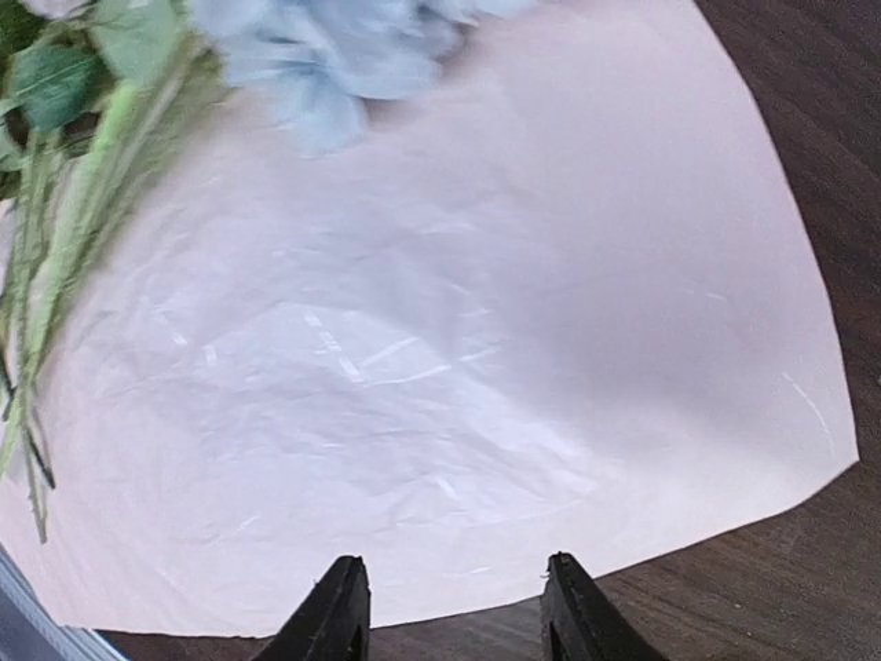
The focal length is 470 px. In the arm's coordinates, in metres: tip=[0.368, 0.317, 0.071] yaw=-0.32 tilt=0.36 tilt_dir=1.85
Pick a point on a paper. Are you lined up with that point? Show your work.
Paper: pixel (485, 340)
Going straight down, the gripper lands at: (489, 475)
Error right in the image ≈ -0.001 m
Error up in the image ≈ 0.045 m
Image right, in the arm's axes = (cos(yaw), sin(yaw)) = (cos(-0.32), sin(-0.32)) = (0.949, -0.315)
Image up, in the arm's axes = (-sin(yaw), cos(yaw)) = (0.315, 0.949)
Move = error right * image right + error up * image up = -0.001 * (0.949, -0.315) + 0.045 * (0.315, 0.949) = (0.013, 0.043) m
New position = tip + move = (0.368, 0.317) + (0.013, 0.043) = (0.381, 0.360) m
Length of the move = sqrt(0.013^2 + 0.043^2) = 0.045 m
Lined up (within 0.02 m)? 0.045 >= 0.02, so no
